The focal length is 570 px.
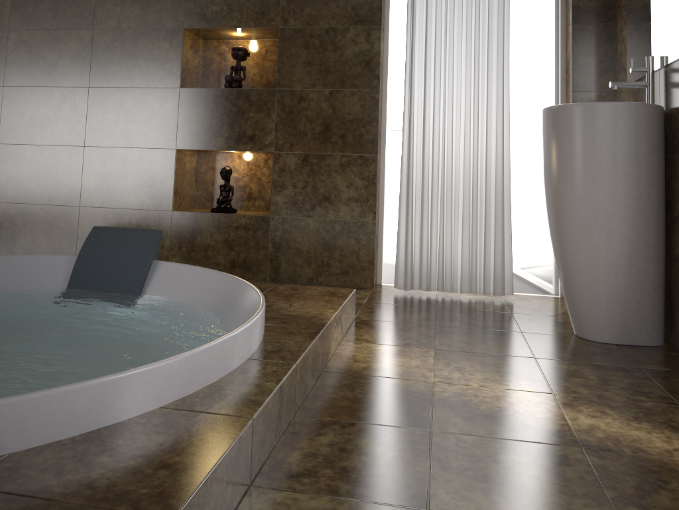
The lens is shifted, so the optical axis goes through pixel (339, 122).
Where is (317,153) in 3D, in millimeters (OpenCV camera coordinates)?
(-119, 166, 3177)

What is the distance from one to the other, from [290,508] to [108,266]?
5.35ft

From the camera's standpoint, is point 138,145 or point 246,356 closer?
point 246,356

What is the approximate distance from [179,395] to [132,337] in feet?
2.11

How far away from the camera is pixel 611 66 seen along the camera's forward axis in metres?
2.95

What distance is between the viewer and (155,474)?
884mm

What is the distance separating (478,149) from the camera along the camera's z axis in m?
3.01

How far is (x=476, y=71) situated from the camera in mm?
3020

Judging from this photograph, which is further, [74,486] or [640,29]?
[640,29]

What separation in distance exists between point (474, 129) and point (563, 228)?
0.87m

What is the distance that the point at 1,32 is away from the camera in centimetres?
361

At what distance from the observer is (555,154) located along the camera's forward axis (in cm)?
225

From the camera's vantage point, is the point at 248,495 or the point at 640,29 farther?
the point at 640,29

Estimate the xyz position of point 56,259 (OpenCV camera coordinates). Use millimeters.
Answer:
(-1212, 582, 2450)

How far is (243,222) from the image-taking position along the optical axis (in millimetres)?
3213

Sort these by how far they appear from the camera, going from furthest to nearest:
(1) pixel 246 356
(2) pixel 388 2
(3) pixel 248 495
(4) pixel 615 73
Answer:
(2) pixel 388 2
(4) pixel 615 73
(1) pixel 246 356
(3) pixel 248 495

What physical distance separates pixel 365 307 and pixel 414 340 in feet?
1.74

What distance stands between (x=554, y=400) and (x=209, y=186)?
2.46m

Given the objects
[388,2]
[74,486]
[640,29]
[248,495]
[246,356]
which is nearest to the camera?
[74,486]

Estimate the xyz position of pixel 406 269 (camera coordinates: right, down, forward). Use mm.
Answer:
(347, 753, 2956)

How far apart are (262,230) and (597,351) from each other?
178 centimetres

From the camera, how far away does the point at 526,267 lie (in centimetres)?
359

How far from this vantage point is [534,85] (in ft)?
11.7
